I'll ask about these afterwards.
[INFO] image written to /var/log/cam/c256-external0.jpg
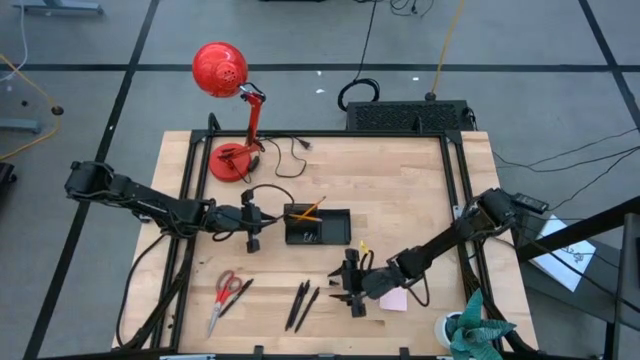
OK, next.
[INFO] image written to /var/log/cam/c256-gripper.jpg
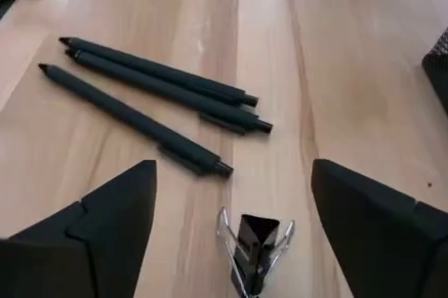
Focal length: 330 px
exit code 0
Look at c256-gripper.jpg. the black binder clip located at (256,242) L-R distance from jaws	0.009 m to the right
